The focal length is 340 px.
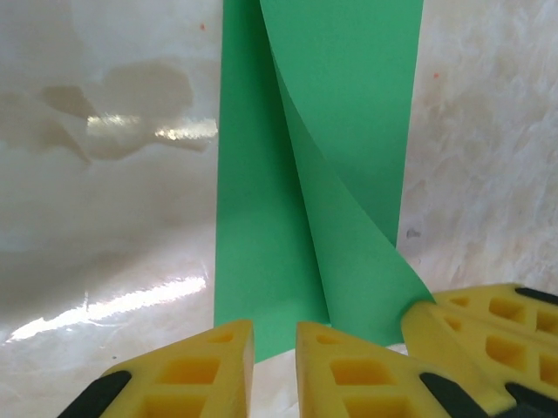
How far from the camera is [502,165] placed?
243mm

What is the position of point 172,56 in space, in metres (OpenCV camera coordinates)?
(-0.030, -0.047, 0.102)

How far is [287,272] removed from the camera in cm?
14.9

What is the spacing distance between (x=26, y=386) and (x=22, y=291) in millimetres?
31

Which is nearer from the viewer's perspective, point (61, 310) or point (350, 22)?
point (61, 310)

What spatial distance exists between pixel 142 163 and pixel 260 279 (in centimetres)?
6.7

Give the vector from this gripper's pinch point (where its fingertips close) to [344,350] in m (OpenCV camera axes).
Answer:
(0.014, -0.005, -0.021)

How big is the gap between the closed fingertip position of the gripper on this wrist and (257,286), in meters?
0.049

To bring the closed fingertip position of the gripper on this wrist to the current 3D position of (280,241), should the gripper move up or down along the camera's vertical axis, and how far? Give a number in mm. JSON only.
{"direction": "up", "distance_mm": 22}

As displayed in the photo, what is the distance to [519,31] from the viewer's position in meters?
0.211

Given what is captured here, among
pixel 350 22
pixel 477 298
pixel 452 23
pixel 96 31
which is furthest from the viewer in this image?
pixel 452 23

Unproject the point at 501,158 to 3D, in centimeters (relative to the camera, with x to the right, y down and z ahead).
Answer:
(16.1, -3.8, 24.0)

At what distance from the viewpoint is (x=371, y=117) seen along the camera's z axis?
0.156 m

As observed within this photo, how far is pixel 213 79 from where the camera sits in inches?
4.37

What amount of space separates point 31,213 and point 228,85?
7.0 cm

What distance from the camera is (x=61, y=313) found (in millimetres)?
103

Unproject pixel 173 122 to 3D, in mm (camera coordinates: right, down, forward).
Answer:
(-31, -28, 107)

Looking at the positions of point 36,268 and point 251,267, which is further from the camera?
point 251,267

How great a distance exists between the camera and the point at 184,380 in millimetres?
72

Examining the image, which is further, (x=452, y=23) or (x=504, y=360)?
(x=452, y=23)

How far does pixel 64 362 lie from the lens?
0.106 metres

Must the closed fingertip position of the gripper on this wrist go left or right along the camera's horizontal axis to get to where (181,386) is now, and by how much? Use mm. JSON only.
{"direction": "left", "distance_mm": 17}

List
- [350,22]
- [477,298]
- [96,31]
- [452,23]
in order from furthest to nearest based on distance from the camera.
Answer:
[452,23]
[350,22]
[477,298]
[96,31]

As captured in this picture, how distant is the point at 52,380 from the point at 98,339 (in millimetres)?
17

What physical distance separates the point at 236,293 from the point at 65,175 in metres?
0.074

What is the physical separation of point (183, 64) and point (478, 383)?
0.400ft

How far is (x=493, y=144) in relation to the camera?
0.227 m
